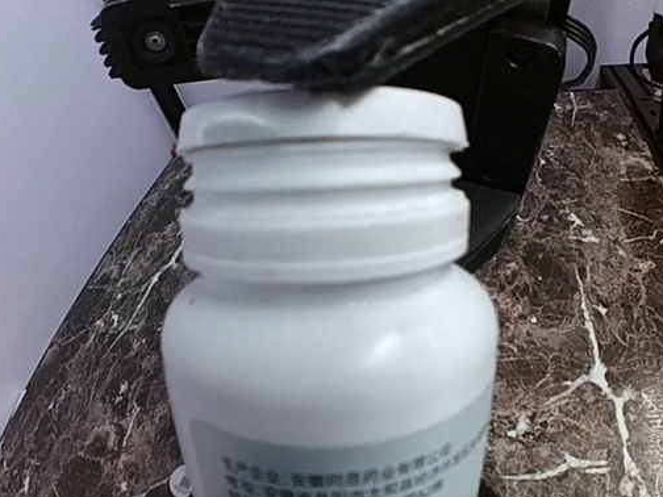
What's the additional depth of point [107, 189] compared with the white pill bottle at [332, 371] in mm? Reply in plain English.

Relative to the white pill bottle at [332, 371], point [107, 189] is further back by 596mm.

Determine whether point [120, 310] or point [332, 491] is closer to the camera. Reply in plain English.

Checking point [120, 310] against point [332, 491], the one with less depth is point [332, 491].

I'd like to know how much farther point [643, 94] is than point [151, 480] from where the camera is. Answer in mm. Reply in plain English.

Behind point [151, 480], at a greater camera distance, sits point [643, 94], by 153mm.

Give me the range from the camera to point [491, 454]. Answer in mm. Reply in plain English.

Looking through the camera, point [491, 454] is about 263mm away.

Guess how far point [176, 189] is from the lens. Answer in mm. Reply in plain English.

From the lens, point [176, 189] is about 657mm away.

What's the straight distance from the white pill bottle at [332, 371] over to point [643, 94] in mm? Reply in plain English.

Taking depth into account, the white pill bottle at [332, 371] and point [643, 94] are 632mm apart.

